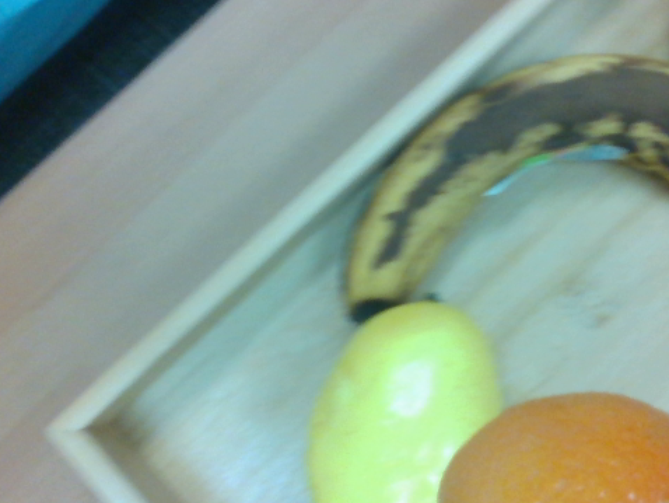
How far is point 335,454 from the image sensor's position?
28.4cm

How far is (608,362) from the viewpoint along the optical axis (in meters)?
0.32

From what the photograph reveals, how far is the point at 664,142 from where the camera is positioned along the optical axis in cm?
30.5

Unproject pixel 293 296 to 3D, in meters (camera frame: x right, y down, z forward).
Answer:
(-0.017, 0.018, 0.343)

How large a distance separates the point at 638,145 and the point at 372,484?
154mm

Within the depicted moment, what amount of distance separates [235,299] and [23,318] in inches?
3.61

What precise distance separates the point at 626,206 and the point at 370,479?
14.8cm

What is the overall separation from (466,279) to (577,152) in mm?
64

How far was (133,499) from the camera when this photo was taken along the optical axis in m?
0.31

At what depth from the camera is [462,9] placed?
359 mm

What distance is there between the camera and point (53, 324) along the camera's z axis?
35.2 cm

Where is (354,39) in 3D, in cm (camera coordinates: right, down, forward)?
(0.9, -9.0, 36.1)

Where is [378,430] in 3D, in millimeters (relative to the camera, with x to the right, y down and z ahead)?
(14, 59, 278)

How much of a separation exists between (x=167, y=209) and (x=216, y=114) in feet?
0.15

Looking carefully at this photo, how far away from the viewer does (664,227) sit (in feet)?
1.08

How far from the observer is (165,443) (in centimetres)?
33.7

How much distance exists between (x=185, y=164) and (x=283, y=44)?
0.07 metres

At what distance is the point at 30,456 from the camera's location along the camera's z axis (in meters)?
0.34
